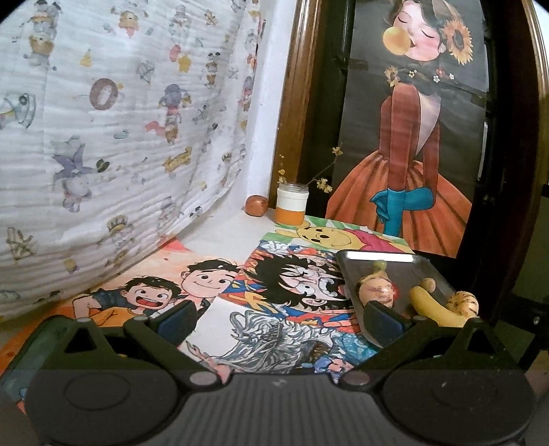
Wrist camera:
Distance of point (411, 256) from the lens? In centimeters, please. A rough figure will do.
Approximately 51 centimeters.
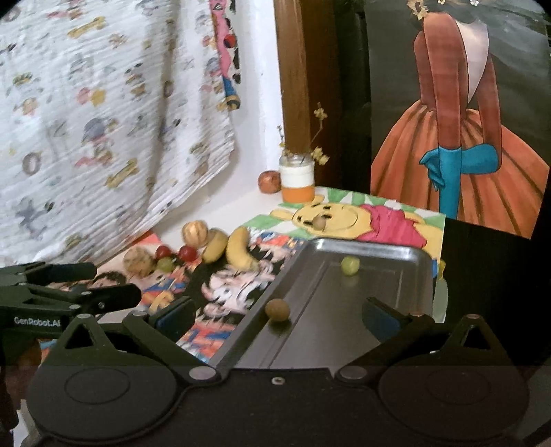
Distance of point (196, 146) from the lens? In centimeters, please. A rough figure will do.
Approximately 49 centimeters.
